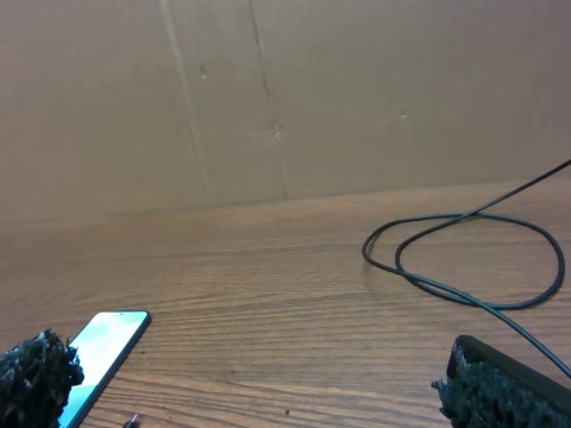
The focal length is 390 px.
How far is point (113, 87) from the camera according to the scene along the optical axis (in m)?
0.638

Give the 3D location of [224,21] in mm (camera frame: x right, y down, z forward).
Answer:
(-90, -280, 556)

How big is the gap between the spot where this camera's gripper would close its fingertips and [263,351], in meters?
0.270

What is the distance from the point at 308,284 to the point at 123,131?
45.7 centimetres

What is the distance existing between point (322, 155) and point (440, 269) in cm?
27.2

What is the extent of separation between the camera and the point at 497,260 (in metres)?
0.404

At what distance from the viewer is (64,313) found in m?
0.465

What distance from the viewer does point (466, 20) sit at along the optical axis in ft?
1.620

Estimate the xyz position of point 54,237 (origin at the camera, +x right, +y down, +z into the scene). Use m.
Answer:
(-0.443, 0.045, 0.711)

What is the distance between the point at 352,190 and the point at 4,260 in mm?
618

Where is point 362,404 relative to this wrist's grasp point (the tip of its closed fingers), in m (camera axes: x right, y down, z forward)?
(0.061, 0.104, 0.189)

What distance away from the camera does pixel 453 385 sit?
95 mm

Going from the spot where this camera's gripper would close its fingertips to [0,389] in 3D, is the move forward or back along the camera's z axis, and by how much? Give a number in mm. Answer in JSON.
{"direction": "back", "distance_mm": 29}

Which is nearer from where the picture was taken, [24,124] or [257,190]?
[257,190]

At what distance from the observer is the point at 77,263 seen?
588mm

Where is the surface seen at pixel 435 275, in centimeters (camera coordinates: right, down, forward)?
(15.3, 6.2, 40.2)

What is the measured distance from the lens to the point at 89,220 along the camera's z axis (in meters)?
0.753

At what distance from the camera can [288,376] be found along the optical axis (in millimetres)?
320

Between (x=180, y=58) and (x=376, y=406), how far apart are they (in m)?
0.544

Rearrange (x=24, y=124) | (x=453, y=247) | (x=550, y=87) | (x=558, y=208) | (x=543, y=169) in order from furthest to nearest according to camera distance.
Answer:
(x=24, y=124), (x=543, y=169), (x=550, y=87), (x=558, y=208), (x=453, y=247)

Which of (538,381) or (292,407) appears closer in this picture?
(538,381)

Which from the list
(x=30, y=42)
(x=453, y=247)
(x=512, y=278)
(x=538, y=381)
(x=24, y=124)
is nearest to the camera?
(x=538, y=381)

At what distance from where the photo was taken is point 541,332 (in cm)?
31.4

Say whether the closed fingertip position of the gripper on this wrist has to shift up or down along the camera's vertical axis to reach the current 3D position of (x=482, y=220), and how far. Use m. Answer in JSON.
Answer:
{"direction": "up", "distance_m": 0.027}

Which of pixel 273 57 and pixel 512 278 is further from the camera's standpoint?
pixel 273 57

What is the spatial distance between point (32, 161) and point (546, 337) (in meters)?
0.858

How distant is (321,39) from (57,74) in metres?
0.463
